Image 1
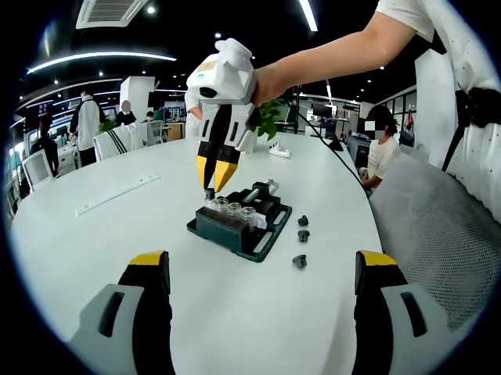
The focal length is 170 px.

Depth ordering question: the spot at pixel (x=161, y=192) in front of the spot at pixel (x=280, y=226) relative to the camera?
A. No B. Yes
A
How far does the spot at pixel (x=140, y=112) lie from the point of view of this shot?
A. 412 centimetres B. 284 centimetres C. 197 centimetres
A
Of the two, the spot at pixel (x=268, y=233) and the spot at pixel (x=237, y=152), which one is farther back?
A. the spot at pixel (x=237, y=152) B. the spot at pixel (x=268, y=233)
B
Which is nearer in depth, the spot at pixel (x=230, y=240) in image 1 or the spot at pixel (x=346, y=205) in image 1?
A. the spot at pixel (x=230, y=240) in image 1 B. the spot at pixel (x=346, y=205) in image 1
A
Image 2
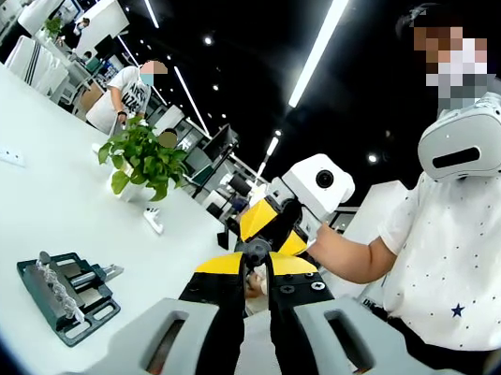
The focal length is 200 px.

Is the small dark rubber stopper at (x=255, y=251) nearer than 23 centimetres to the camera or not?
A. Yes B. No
A
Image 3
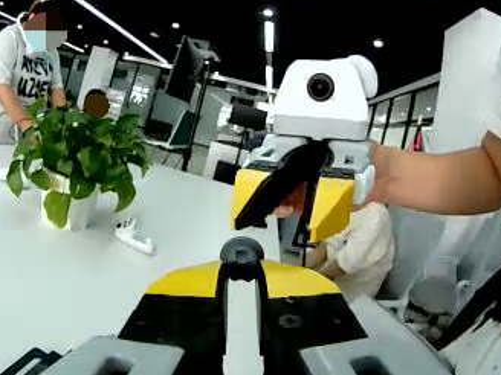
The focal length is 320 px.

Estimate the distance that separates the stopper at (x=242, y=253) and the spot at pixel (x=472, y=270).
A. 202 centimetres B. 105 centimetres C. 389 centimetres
A
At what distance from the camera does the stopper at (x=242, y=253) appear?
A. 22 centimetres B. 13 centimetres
B
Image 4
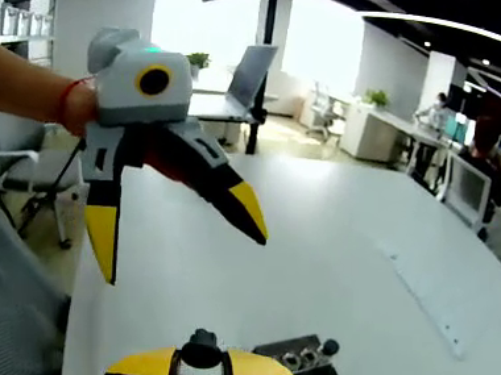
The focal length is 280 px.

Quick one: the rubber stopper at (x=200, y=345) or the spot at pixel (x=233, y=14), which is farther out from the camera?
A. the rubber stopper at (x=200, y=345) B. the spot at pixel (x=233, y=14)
B
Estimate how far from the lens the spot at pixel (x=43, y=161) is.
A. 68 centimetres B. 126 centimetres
B
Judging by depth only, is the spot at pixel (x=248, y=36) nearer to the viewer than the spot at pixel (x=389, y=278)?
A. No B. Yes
A
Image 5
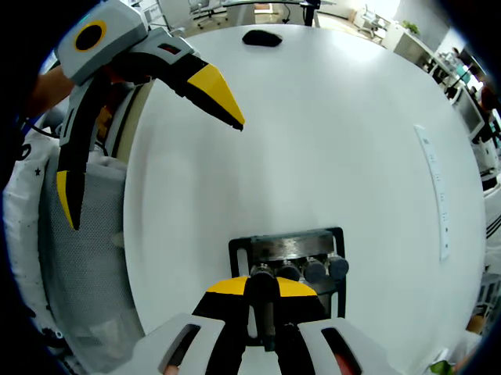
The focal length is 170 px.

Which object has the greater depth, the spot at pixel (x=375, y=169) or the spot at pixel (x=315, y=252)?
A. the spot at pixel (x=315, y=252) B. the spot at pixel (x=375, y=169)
B
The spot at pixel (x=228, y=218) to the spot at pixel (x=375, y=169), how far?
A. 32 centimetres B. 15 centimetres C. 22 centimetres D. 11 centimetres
C
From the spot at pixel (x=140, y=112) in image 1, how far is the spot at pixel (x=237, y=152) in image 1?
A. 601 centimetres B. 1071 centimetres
A
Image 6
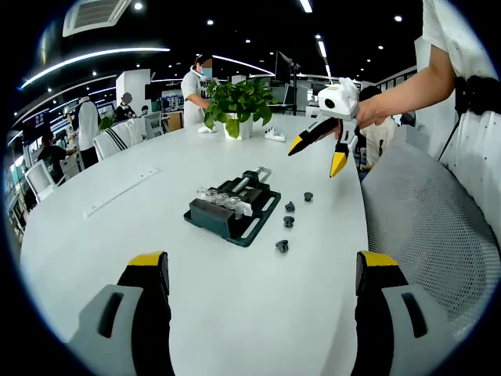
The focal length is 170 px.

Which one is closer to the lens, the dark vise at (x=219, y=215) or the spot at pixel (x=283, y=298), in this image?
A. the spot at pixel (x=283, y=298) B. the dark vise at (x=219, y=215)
A
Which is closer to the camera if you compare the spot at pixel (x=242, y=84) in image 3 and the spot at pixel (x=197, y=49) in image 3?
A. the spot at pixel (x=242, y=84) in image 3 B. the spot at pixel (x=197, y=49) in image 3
B
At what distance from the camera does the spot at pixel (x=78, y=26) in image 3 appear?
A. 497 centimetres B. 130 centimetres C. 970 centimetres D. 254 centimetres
A
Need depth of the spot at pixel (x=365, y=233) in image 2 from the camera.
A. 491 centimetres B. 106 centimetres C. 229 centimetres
C
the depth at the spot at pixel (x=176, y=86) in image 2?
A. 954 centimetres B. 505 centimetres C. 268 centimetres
B
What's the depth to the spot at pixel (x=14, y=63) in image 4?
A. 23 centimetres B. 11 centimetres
A
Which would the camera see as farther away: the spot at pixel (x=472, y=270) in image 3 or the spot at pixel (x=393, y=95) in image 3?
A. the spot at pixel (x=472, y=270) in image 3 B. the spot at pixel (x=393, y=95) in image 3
B
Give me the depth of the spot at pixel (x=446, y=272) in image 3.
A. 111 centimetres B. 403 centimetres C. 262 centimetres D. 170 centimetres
D
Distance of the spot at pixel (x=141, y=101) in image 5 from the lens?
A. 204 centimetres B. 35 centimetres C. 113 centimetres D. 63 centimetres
C
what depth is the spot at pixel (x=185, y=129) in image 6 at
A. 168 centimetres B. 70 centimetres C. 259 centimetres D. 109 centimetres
D
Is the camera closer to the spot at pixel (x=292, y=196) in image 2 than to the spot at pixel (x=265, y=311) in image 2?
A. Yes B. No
A
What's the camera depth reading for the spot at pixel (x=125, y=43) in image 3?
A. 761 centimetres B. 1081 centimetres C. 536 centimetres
C
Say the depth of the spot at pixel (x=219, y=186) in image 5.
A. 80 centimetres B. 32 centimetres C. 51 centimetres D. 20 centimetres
D
